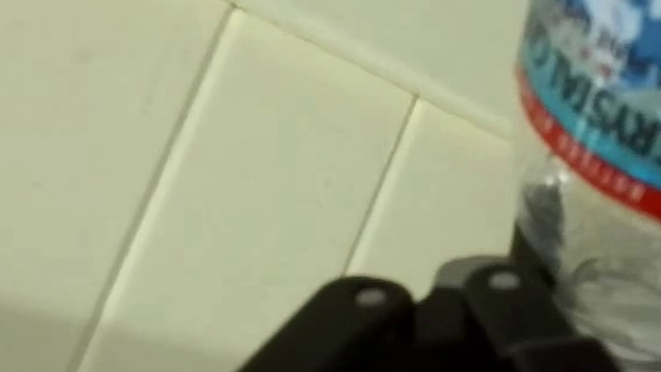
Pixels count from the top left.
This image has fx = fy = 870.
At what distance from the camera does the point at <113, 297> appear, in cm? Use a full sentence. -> The point at <113, 297> is at a depth of 32.1 centimeters.
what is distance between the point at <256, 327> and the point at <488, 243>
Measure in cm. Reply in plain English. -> Straight-line distance, the point at <256, 327> to the point at <488, 243>: 10.7 centimeters.
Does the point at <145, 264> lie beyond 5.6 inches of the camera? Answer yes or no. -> Yes
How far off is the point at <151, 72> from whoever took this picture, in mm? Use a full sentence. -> The point at <151, 72> has a depth from the camera of 310 millimeters.
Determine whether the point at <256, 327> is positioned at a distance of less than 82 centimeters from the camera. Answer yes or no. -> Yes
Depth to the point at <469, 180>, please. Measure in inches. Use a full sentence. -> The point at <469, 180> is at a depth of 14.5 inches.
